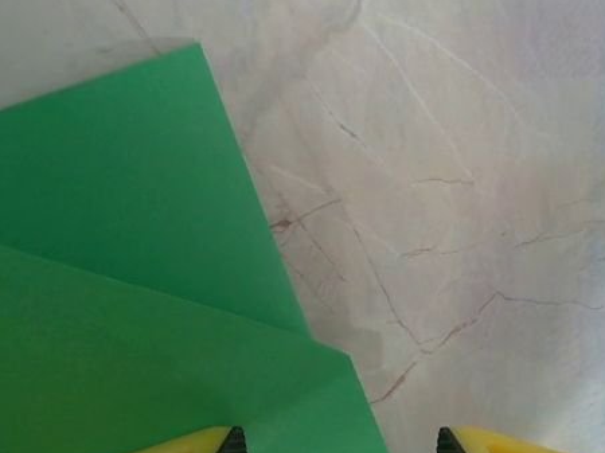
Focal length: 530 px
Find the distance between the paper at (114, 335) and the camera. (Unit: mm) 76 millimetres
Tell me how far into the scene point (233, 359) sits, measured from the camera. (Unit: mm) 89 millimetres
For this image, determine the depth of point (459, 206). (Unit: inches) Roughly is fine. 5 inches
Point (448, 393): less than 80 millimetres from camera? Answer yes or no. no
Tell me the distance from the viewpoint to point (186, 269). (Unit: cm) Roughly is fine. 8 centimetres
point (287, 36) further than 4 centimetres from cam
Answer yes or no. yes
